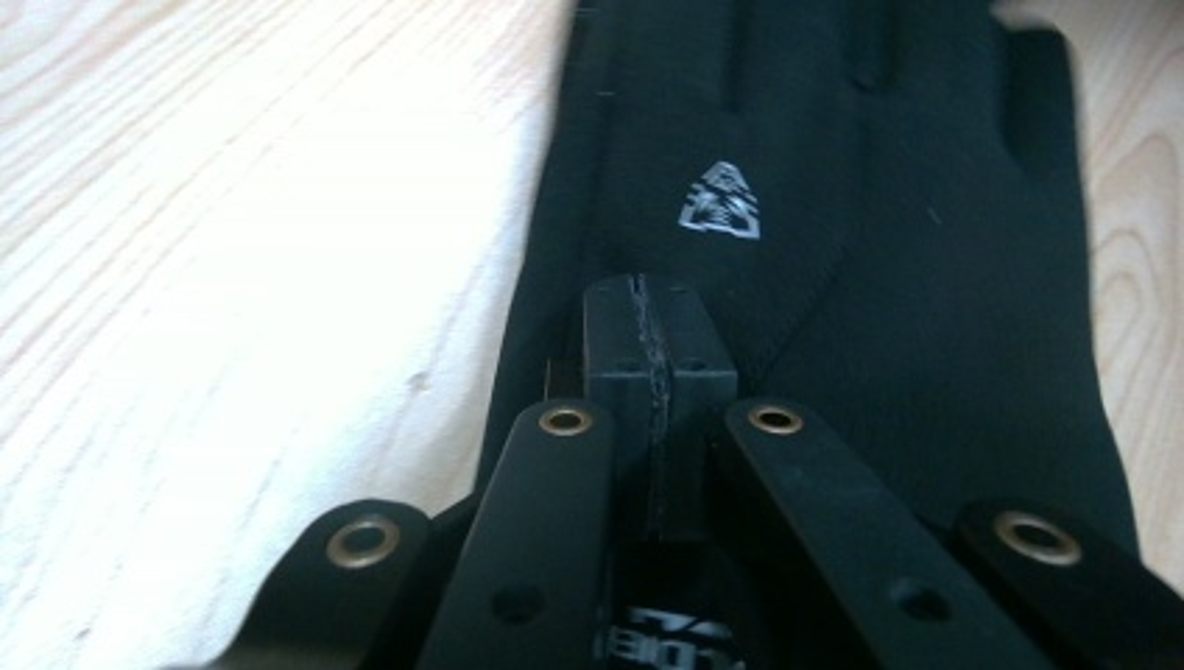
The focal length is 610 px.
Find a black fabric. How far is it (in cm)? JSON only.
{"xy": [839, 180], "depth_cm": 13.4}
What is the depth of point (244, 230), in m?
0.120
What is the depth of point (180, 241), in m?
0.117
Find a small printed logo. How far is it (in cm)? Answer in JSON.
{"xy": [724, 202], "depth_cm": 12.3}
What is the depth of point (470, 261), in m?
0.125
